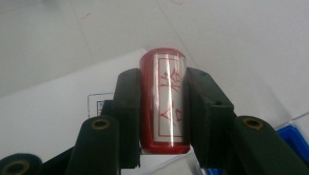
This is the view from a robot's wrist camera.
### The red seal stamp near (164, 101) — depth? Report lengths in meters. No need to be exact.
Around 0.09 m.

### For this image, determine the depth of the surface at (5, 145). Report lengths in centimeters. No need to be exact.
Around 18 cm.

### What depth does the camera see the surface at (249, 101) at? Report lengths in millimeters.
Around 213 mm.

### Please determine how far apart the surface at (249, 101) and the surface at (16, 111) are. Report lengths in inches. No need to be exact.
Around 8 in.

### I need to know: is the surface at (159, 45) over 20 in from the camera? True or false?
False.

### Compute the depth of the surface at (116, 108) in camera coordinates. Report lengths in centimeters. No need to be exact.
Around 8 cm.

